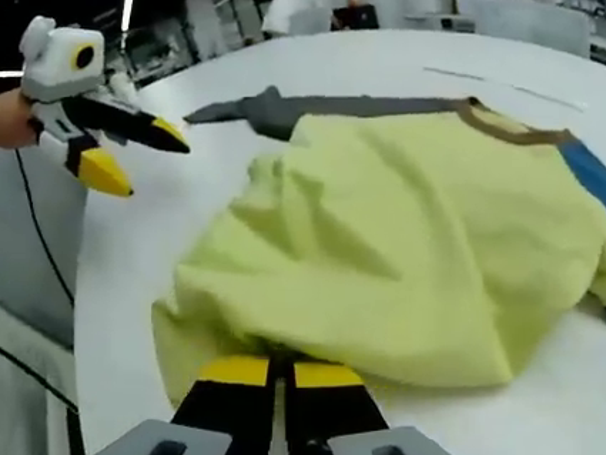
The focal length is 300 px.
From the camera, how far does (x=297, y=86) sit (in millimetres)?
489

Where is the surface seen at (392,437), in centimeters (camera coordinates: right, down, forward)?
(2.2, 4.8, 5.6)

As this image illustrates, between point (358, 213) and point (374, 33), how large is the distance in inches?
47.39

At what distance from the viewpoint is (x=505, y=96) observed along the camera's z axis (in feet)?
1.005

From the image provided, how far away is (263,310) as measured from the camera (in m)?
0.099

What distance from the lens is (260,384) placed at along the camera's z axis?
0.080 metres

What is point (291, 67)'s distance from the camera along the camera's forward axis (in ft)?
2.147

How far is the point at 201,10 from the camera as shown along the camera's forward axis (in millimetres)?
4223

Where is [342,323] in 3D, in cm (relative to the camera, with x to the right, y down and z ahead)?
(1.3, 3.1, 9.5)

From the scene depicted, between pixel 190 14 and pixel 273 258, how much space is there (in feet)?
19.473

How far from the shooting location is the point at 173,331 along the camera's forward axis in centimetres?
11.9

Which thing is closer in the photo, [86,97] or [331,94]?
[86,97]

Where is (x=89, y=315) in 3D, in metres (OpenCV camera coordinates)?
(-0.143, 0.063, 0.163)

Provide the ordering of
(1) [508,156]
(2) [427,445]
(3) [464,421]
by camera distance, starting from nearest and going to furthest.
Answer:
(2) [427,445], (3) [464,421], (1) [508,156]

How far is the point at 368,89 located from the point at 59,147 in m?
0.389

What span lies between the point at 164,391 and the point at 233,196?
161mm

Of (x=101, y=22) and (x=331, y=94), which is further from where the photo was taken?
(x=101, y=22)

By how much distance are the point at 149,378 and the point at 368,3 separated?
124.74 inches

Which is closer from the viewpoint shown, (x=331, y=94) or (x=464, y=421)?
(x=464, y=421)

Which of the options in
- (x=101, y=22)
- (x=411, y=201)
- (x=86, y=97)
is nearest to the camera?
(x=411, y=201)

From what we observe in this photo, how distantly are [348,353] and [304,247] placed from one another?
5.0 centimetres

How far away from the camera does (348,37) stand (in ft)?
3.257

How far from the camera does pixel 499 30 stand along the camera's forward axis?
0.697m
